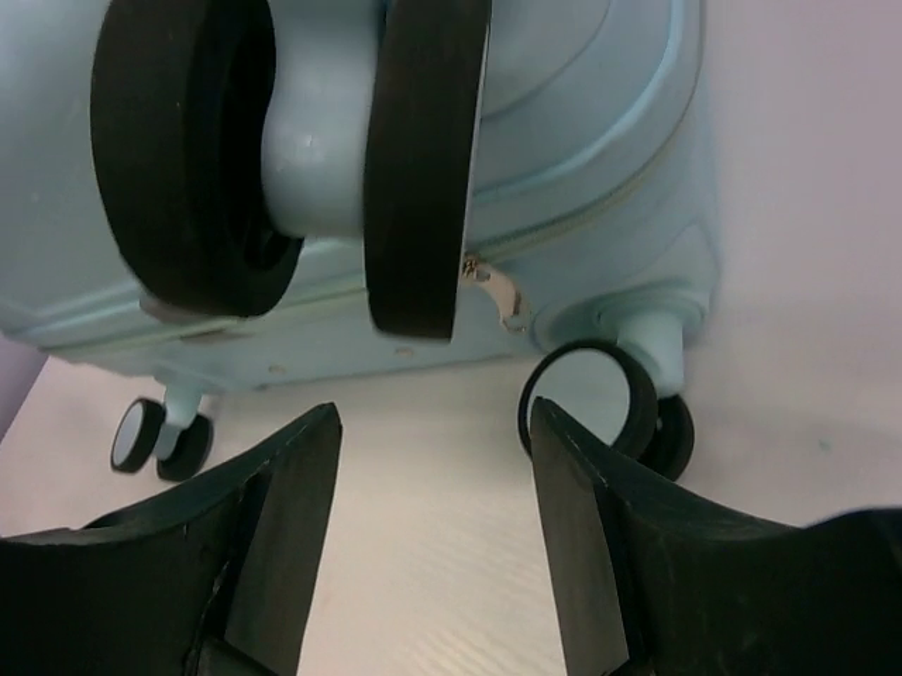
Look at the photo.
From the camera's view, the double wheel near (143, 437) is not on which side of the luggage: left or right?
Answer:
Right.
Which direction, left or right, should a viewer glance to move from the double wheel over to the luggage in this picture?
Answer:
Right.
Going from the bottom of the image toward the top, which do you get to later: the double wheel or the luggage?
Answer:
The luggage.
